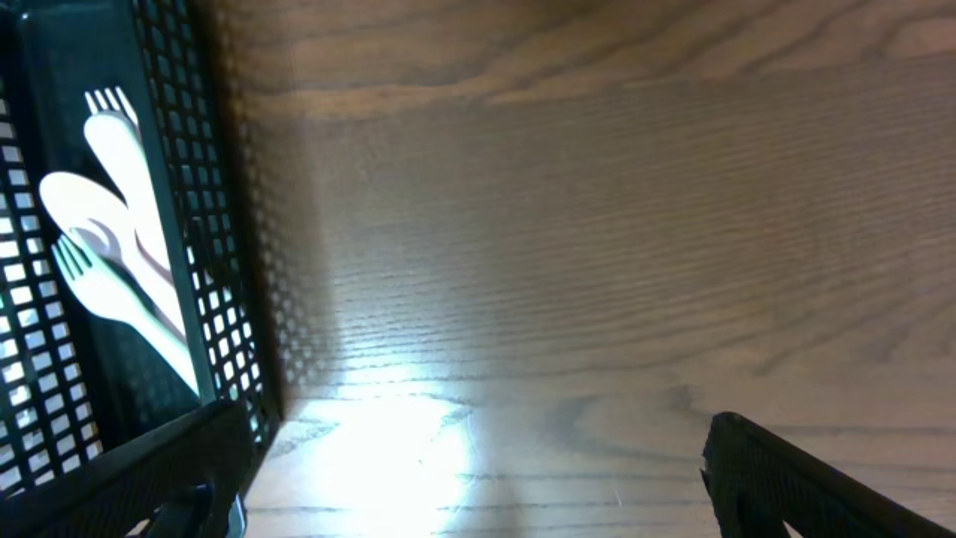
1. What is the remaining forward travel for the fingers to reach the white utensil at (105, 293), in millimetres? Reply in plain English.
Counting only the direction the gripper points, the white utensil at (105, 293) is ahead of the jaw tips by 157 millimetres.
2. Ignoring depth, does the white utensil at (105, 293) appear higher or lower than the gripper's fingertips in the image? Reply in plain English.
In the image, the white utensil at (105, 293) appears higher than the gripper's fingertips.
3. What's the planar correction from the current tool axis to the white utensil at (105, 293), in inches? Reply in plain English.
The in-plane displacement from the gripper axis to the white utensil at (105, 293) amounts to 7.9 inches to the left and 2.0 inches down.
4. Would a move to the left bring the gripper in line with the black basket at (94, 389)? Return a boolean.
true
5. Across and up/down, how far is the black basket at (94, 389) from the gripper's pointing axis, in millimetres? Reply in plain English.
The sideways and vertical offset from the gripper's axis to the black basket at (94, 389) is 226 millimetres to the left and 114 millimetres down.
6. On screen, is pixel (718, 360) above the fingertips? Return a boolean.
True.
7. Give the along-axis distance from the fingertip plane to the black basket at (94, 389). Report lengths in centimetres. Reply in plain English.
Measured along the approach axis, the fingertips are short of the black basket at (94, 389) by 15.6 centimetres.
